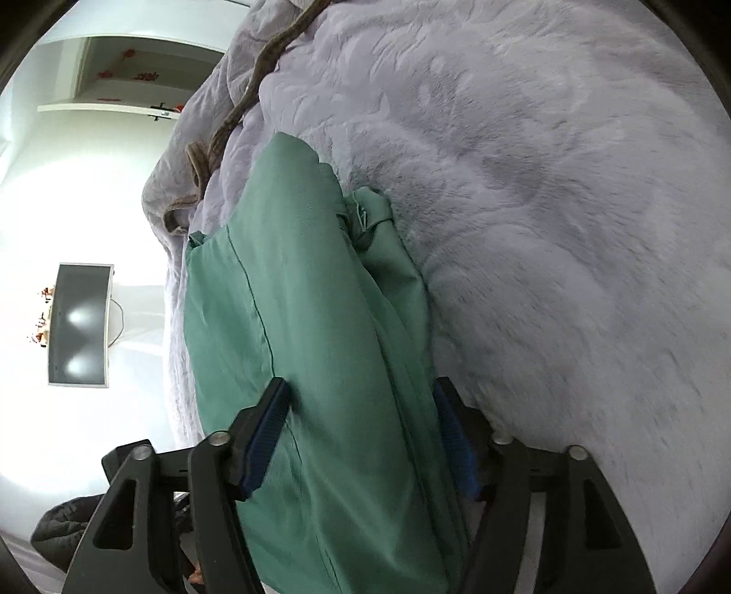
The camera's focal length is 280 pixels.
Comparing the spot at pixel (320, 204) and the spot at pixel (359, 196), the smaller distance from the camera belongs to the spot at pixel (320, 204).
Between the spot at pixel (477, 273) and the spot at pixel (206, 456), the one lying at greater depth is the spot at pixel (477, 273).
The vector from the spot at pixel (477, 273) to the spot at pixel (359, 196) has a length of 76 mm.
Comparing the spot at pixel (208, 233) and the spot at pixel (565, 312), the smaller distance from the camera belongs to the spot at pixel (565, 312).
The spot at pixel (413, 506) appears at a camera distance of 84 mm.
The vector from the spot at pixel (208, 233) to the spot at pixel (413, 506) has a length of 404 mm.
